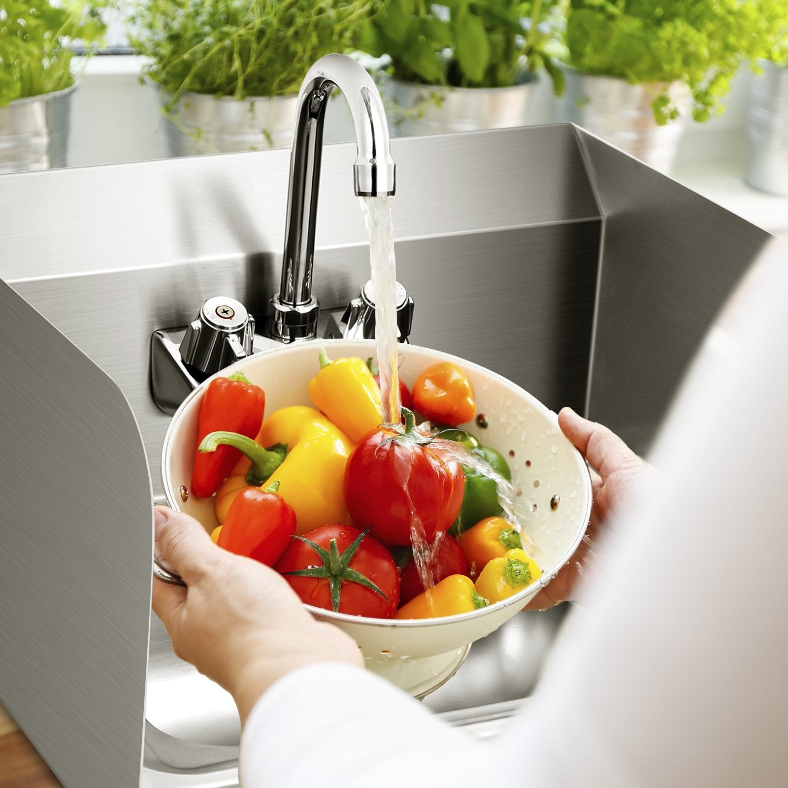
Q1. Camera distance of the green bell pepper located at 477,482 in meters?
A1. The depth is 0.911m.

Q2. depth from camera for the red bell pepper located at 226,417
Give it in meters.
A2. Looks like 0.884m.

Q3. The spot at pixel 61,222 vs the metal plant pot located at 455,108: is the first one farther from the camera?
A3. No.

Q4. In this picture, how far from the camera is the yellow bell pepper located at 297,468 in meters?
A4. I'd say 0.891m.

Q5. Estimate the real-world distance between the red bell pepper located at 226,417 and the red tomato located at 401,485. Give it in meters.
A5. 0.131m

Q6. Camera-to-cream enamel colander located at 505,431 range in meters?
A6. Estimated at 0.945m.

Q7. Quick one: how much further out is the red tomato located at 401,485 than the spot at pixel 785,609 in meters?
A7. 0.321m more distance.

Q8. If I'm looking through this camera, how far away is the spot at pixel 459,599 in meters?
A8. It's 0.835m away.

